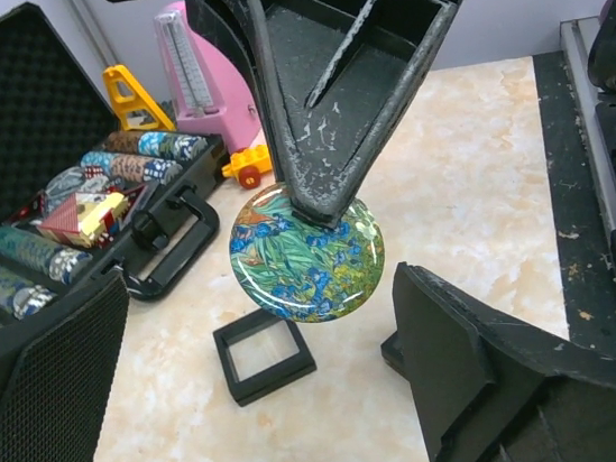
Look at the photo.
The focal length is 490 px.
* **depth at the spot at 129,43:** 0.836m.
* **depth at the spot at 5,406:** 0.074m.
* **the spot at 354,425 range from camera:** 0.350m.
